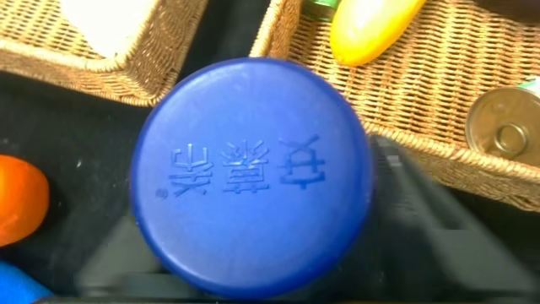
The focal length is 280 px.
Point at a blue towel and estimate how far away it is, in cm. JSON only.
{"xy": [21, 290], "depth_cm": 19.7}
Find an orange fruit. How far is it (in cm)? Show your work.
Position in the image: (23, 181)
Edge pixels: (24, 161), (24, 237)
Apparent size = 237 − 161 = 76 px
True size ≈ 5.9 cm
Distance = focal length × true size ÷ apparent size = 280 × 5.9 ÷ 76 = 21.7 cm
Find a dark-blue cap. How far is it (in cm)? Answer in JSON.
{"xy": [251, 170], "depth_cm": 6.9}
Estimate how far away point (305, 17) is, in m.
0.254
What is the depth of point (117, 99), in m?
0.241
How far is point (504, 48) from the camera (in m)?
0.235
